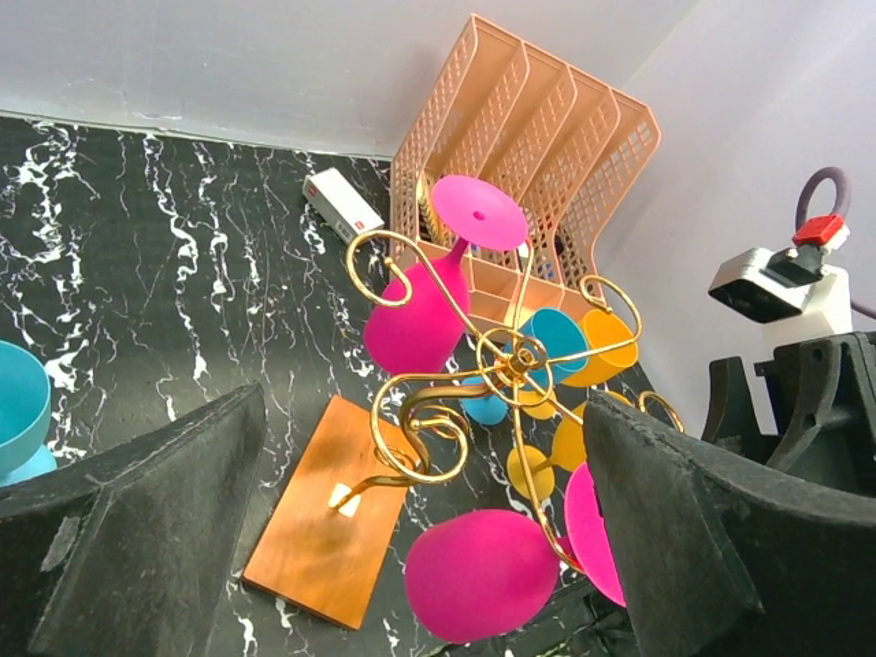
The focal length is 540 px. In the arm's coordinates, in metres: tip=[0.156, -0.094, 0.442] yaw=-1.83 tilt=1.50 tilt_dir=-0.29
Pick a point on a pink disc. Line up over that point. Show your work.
Pink disc: pixel (475, 208)
Going straight down, the gripper lands at: (190, 610)
Error right in the image ≈ 0.091 m
Error up in the image ≈ 0.227 m
Image right, in the arm's axes = (cos(yaw), sin(yaw)) = (cos(-1.83), sin(-1.83)) = (-0.256, -0.967)
Image up, in the arm's axes = (-sin(yaw), cos(yaw)) = (0.967, -0.256)
Move = error right × image right + error up × image up = 0.091 × (-0.256, -0.967) + 0.227 × (0.967, -0.256) = (0.196, -0.146) m
Goal = tip + move = (0.156, -0.094) + (0.196, -0.146) = (0.352, -0.240) m
Distance to move = √(0.196² + (-0.146)²) = 0.244 m
Lined up before moving (within 0.02 m)? 0.244 ≥ 0.02, so no
